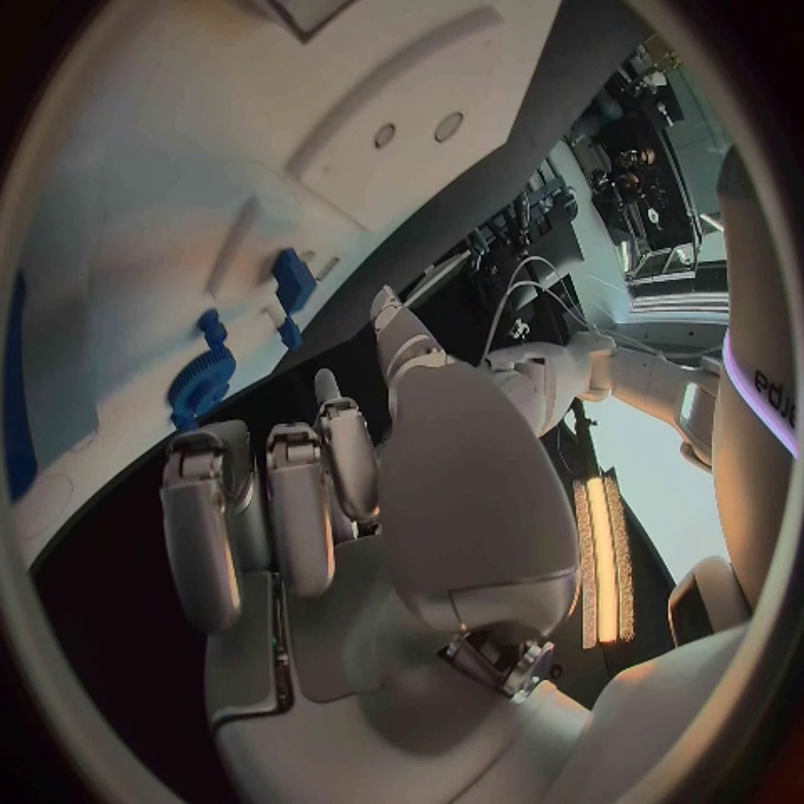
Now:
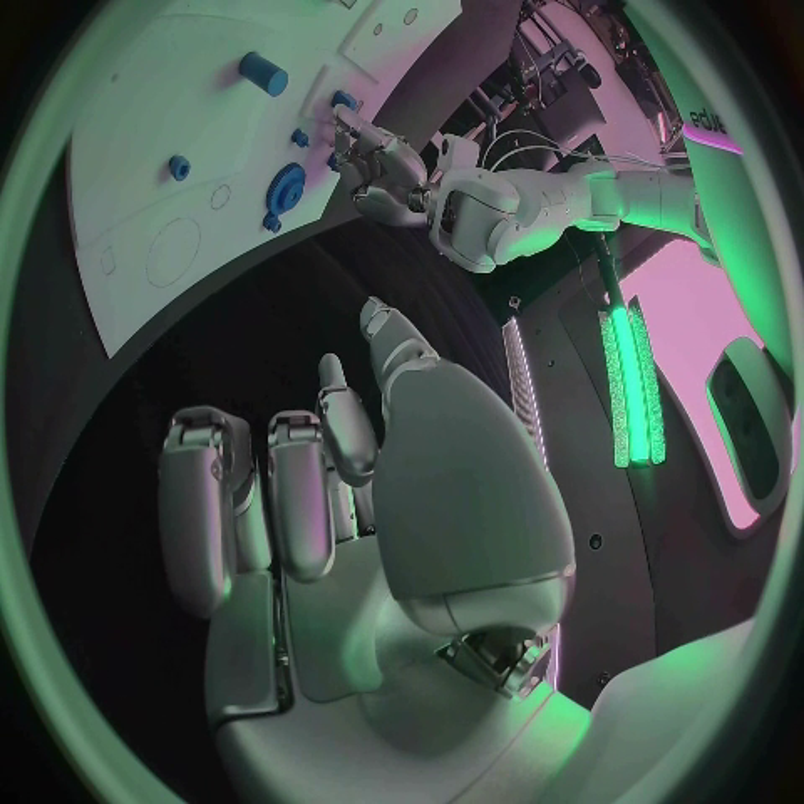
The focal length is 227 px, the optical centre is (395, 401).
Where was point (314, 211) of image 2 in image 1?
[259, 372]
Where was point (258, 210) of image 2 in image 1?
[161, 412]
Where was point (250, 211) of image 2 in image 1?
[146, 419]
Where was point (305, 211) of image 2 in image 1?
[245, 378]
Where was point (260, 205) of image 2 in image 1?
[162, 408]
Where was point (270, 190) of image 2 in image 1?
[173, 394]
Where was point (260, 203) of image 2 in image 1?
[161, 406]
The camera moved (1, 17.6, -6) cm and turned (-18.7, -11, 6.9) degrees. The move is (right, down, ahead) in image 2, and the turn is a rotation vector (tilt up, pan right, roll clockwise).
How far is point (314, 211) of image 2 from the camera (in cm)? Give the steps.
Same point in image 1: (259, 372)
Lens distortion: too large to triangulate
Depth by eye ≈ 35.0 cm
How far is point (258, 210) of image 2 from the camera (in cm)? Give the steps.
Same point in image 1: (161, 412)
Lens distortion: too large to triangulate
Depth by eye ≈ 21.7 cm
